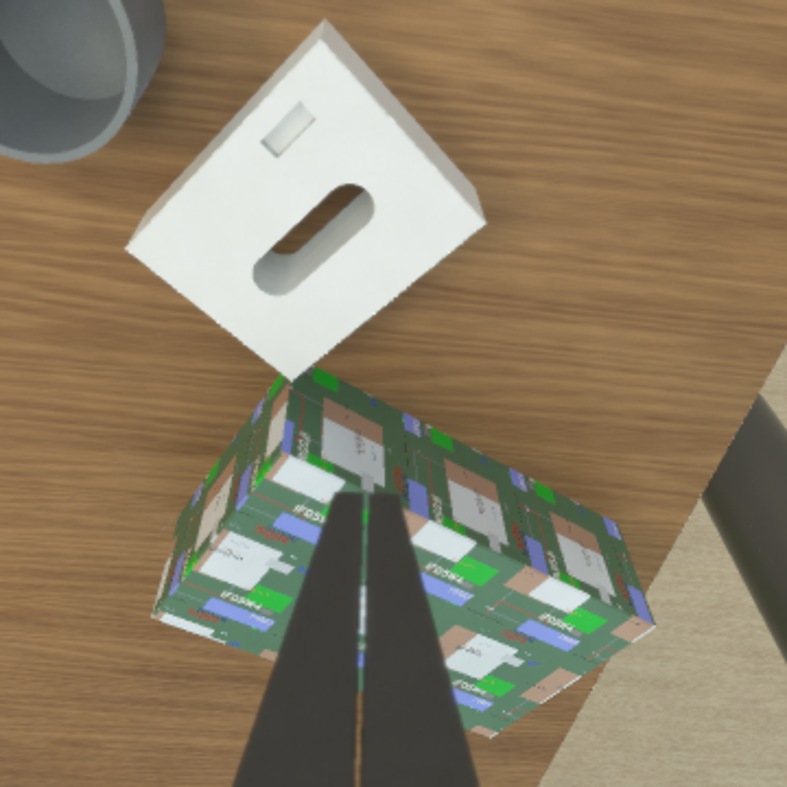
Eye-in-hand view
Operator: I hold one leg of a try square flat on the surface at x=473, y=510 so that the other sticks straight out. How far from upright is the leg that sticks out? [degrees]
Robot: 90
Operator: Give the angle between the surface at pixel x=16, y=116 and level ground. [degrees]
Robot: 87
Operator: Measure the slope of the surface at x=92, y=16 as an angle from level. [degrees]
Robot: 0
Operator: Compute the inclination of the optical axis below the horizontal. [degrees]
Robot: 53
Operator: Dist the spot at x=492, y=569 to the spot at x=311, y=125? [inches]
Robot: 6
